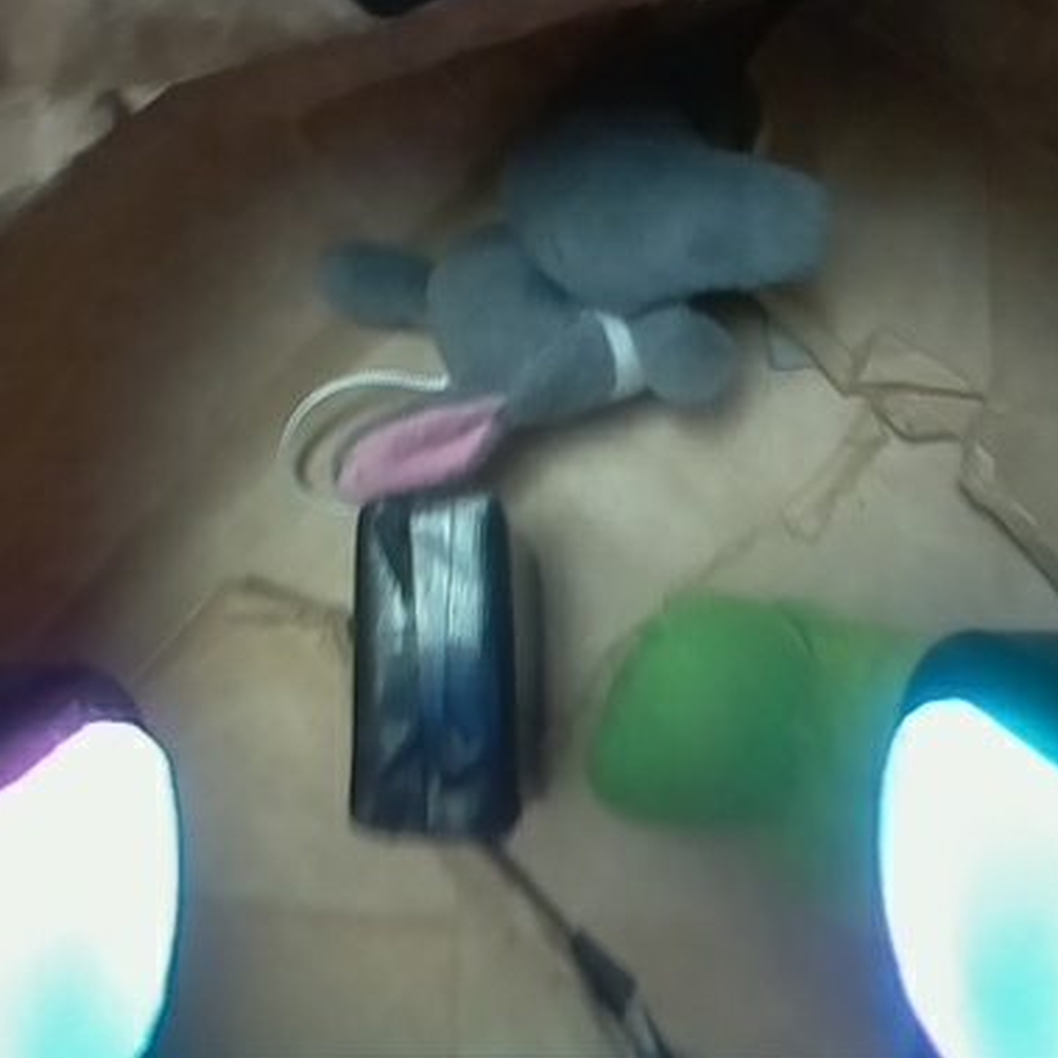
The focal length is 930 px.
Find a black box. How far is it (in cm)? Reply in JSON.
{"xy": [439, 665], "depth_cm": 12.7}
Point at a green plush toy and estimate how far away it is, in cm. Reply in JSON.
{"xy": [746, 710], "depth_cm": 13.1}
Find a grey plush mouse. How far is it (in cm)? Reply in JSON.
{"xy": [593, 280], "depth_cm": 13.7}
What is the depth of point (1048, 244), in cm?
15.7
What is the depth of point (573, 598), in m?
0.167
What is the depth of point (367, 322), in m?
0.175
